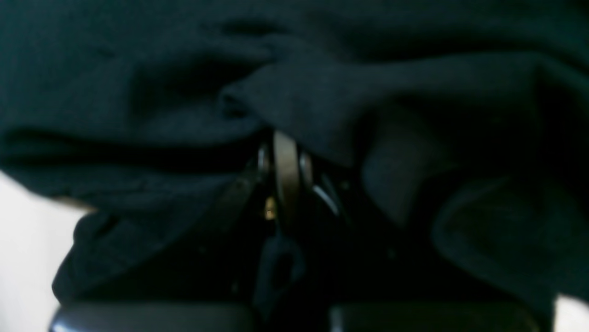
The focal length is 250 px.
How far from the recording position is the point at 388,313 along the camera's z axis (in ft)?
0.129

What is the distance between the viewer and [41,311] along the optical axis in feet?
0.583

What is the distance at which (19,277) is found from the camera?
0.175 m

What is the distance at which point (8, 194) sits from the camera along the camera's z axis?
0.565 feet

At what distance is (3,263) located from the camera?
6.89 inches

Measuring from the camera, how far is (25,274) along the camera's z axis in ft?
0.573
